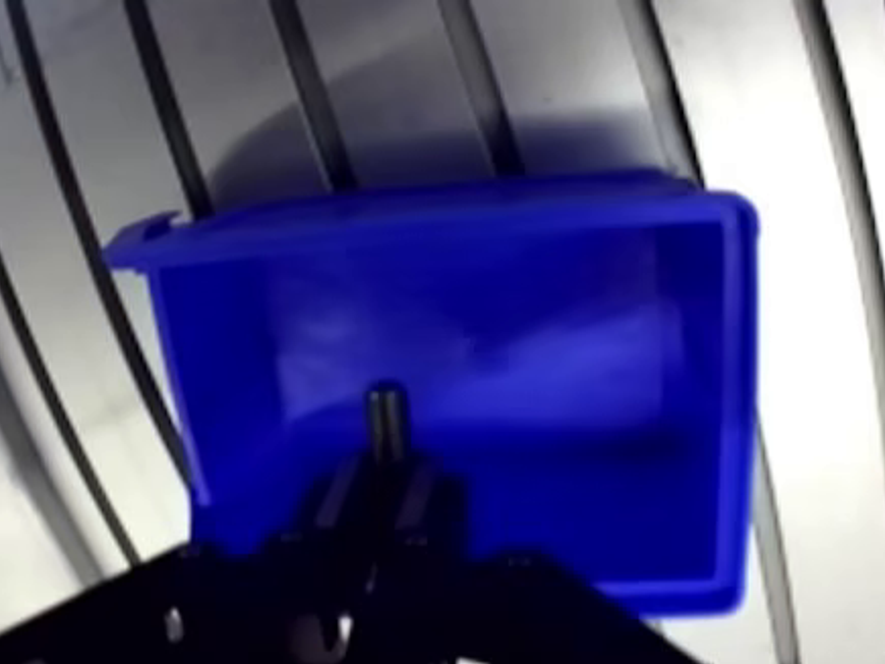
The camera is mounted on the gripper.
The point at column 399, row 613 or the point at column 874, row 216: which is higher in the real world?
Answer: point at column 399, row 613
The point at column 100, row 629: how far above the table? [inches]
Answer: 6.0
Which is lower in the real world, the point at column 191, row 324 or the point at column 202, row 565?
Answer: point at column 191, row 324
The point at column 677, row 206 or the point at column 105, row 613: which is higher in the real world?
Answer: point at column 105, row 613
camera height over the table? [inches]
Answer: 9.1
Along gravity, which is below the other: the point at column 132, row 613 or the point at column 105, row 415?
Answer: point at column 105, row 415
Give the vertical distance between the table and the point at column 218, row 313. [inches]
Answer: 0.7
